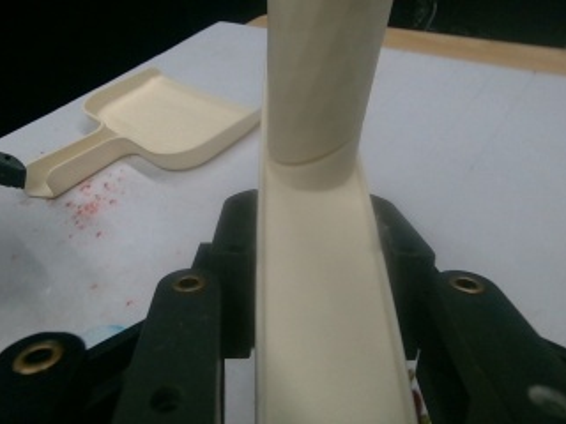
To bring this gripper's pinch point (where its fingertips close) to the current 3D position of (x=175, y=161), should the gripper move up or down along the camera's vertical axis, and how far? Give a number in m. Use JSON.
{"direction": "up", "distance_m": 0.045}

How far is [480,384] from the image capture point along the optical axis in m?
0.053

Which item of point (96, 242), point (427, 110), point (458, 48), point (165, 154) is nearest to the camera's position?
point (96, 242)

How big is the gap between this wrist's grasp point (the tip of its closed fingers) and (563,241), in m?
0.175

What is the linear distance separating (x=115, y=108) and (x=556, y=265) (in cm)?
38.4

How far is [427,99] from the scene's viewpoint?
1.072 feet

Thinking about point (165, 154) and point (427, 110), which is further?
point (427, 110)

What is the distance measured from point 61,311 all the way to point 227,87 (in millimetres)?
262

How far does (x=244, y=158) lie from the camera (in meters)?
0.300

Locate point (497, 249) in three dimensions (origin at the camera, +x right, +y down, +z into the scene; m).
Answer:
(0.117, 0.021, 0.211)

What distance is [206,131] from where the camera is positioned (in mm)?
330

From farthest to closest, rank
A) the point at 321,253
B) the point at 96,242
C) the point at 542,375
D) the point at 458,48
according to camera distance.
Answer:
the point at 458,48 > the point at 96,242 > the point at 321,253 > the point at 542,375

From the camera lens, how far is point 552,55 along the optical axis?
378mm

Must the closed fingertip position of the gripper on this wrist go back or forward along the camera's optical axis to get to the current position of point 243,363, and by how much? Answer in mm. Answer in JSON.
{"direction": "forward", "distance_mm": 70}

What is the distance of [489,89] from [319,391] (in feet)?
1.107

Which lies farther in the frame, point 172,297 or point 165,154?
point 165,154

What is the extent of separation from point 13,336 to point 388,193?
238 mm

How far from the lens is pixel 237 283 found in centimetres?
7.9

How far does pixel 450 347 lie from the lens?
0.062 m

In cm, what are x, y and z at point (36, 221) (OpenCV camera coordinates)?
(-18.2, 0.7, 27.7)

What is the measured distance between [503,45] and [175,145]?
0.357 meters

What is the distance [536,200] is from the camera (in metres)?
0.233

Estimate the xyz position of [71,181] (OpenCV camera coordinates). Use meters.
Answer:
(-0.167, -0.024, 0.298)

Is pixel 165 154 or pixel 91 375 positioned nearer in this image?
pixel 91 375

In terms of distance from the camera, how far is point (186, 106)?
36.7 cm

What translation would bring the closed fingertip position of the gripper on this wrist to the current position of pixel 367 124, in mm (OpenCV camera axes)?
(61, -77, 199)

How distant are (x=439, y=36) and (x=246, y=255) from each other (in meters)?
0.458
